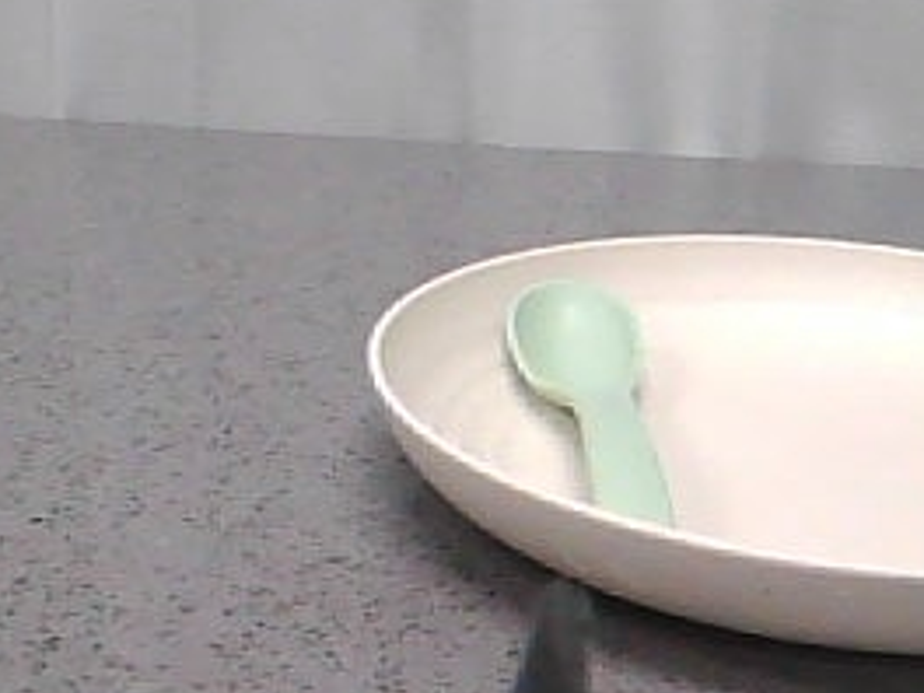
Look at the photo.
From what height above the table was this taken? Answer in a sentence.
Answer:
The camera is 6.3in above the table.
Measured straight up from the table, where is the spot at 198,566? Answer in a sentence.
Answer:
The spot at 198,566 is 0.0in above the table.
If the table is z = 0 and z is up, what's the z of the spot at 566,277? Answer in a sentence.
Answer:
The spot at 566,277 is 1.0in above the table.
